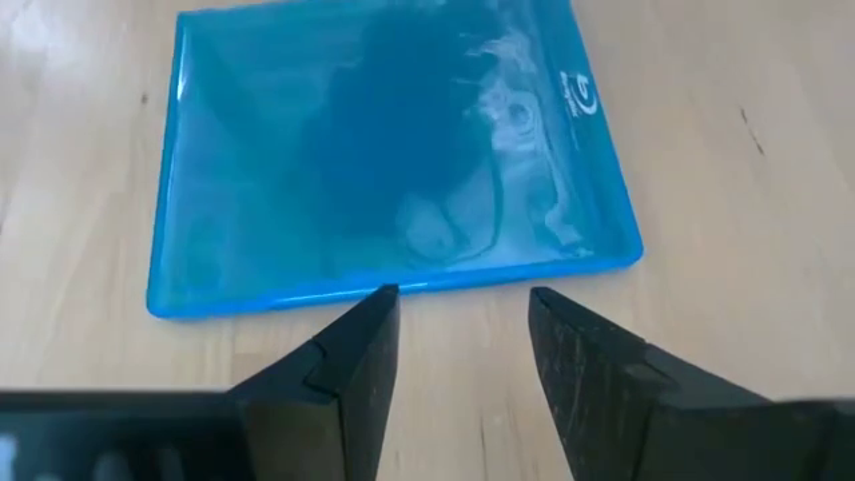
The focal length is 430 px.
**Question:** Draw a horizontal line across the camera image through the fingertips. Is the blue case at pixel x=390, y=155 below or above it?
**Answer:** The blue case at pixel x=390, y=155 appears above the fingertips in the camera image.

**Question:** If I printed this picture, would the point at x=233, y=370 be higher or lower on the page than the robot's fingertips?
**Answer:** The point at x=233, y=370 is lower in the picture.

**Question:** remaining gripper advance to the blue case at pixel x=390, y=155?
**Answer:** The blue case at pixel x=390, y=155: 3.1 inches.

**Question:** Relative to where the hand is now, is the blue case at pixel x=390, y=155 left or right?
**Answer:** From what I can see, left.

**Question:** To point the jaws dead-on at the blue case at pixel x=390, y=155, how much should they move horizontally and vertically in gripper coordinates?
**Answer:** Go 1.0 inches to the left and 1.1 inches up.

